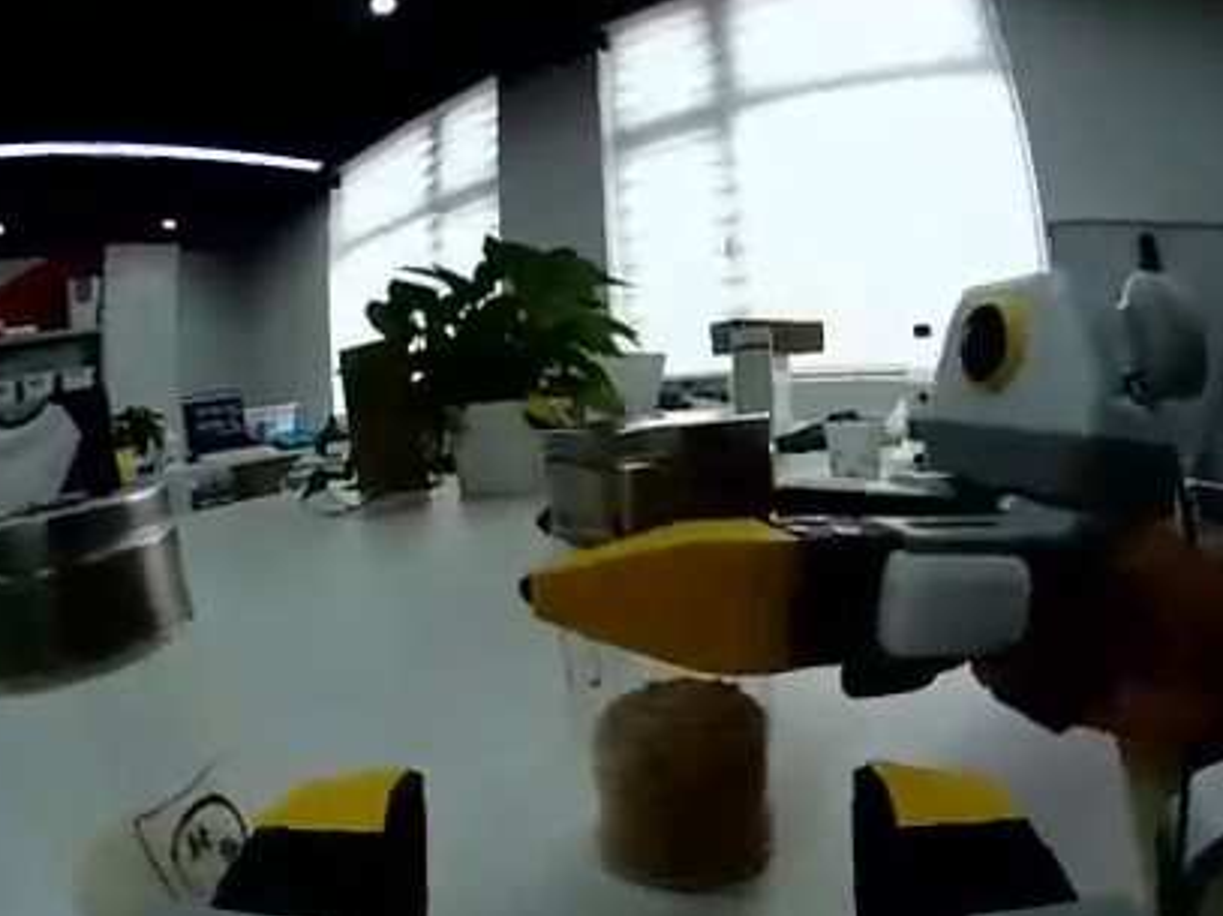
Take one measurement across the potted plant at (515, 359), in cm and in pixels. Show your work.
True span ≈ 30.2 cm
Edge pixels: (415, 406), (612, 316)
Apparent span = √((612 − 415)² + (406 − 316)²) = 217 px
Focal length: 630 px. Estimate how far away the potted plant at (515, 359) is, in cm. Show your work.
Depth = focal length × true span / apparent span = 630 × 30.2 / 217 = 87.7 cm
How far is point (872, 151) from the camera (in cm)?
191.3
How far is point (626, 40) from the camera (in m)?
2.315
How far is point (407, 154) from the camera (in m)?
3.172
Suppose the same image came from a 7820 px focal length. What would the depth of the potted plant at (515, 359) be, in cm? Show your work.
Depth = focal length × true span / apparent span = 7820 × 30.2 / 217 = 1088.3 cm
